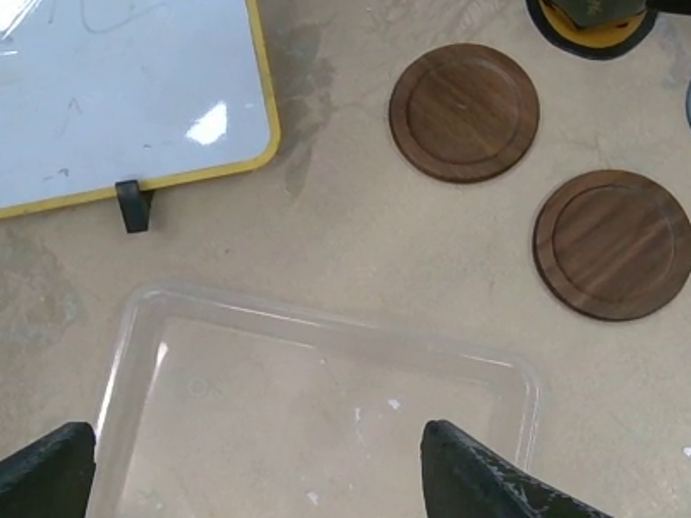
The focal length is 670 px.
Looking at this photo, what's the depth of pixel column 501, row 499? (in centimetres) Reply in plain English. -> Pixel column 501, row 499 is at a depth of 9.6 cm.
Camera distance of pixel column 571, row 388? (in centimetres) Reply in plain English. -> Pixel column 571, row 388 is at a depth of 38.6 cm.
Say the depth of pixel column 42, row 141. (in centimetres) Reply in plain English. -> In this image, the depth of pixel column 42, row 141 is roughly 38.4 cm.
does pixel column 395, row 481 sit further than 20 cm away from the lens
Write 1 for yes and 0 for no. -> 1
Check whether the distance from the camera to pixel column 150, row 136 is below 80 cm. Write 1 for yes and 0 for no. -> 1
